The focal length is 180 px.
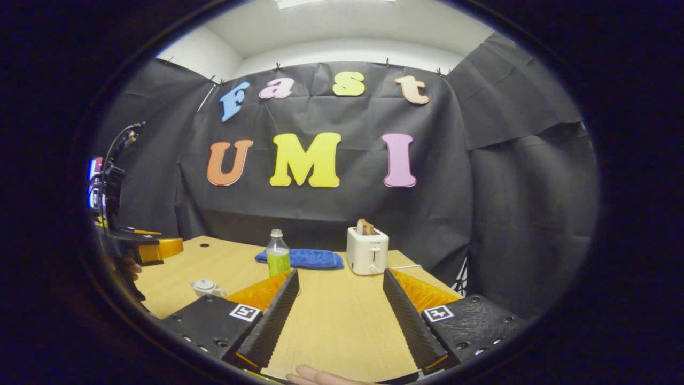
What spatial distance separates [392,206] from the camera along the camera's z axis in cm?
79.9

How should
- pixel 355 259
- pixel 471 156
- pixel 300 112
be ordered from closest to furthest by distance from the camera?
1. pixel 355 259
2. pixel 471 156
3. pixel 300 112

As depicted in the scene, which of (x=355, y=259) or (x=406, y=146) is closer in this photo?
(x=355, y=259)

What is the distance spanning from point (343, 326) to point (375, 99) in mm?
1172

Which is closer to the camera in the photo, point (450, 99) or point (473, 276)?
point (473, 276)

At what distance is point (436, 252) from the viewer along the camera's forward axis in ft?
2.45

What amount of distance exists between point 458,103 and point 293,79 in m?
1.15

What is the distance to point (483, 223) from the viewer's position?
608 millimetres

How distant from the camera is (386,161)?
800mm

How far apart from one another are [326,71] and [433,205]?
3.994 feet

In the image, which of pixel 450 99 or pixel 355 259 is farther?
pixel 450 99

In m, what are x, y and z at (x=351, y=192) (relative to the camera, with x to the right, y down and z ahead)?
(0.039, -0.025, 0.802)

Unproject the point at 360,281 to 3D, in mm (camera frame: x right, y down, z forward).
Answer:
(58, 324, 510)

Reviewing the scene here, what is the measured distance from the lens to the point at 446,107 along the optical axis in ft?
2.61

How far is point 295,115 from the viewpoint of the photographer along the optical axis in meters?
0.85

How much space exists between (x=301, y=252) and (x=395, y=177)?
1.925ft

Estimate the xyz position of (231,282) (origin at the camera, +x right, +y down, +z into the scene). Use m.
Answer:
(-0.366, 0.315, 0.401)

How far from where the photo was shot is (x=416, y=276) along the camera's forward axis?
51.2 centimetres

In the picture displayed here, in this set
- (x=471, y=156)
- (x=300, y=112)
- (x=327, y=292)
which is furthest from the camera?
(x=300, y=112)

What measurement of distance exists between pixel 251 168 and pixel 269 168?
117mm

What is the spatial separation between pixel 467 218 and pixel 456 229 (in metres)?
0.09

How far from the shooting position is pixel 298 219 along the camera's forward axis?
797mm

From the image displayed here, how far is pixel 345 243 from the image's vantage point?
804mm
